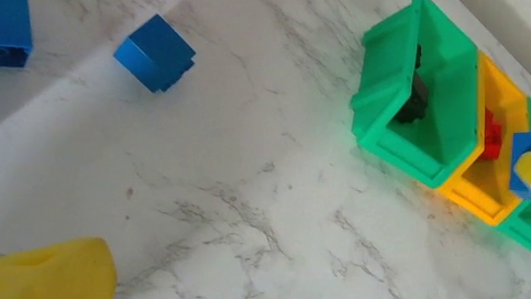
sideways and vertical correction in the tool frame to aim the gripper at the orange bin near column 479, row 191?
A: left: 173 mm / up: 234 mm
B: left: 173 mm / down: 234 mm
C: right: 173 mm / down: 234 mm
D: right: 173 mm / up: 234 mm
C: right: 173 mm / down: 234 mm

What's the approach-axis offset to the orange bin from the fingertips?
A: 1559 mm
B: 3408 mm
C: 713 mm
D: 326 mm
D: 326 mm

